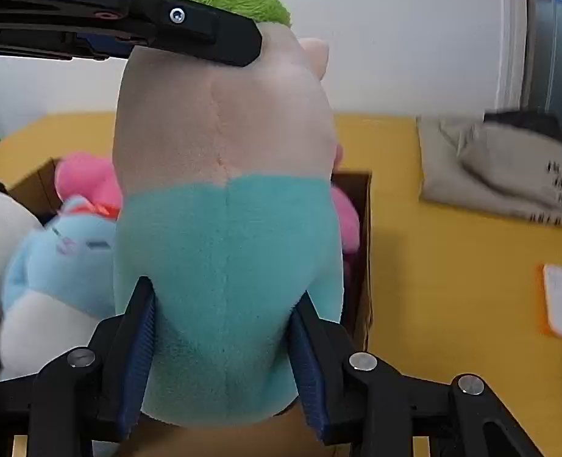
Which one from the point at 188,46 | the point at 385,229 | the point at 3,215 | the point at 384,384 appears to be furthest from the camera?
the point at 385,229

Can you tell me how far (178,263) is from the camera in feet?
0.355

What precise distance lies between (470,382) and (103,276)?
0.218 meters

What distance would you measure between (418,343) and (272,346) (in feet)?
0.842

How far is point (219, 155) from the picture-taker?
0.364 feet

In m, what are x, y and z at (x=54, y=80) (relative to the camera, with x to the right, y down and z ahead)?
(-0.660, -0.432, 0.890)

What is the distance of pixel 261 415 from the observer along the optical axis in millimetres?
118

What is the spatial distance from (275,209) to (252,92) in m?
0.039

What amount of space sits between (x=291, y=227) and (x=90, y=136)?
0.824 meters

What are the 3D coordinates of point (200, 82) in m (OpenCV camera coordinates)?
(-0.025, -0.046, 0.110)

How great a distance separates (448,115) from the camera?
0.731 m

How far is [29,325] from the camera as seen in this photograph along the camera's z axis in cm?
19.8

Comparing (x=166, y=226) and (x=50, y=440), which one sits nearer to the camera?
(x=50, y=440)

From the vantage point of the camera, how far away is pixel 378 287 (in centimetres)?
38.4

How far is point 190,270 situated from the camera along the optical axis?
0.107m

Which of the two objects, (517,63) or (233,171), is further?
(517,63)

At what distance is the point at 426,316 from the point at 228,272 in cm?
29.9

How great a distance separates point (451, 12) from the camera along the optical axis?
2.187 ft

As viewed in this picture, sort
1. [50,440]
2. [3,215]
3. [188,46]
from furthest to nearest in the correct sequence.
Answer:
[3,215] → [188,46] → [50,440]

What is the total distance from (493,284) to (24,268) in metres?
0.458

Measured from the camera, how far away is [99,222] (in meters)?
0.244

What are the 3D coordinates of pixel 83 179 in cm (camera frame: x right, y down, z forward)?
(-23.0, -5.4, 39.1)
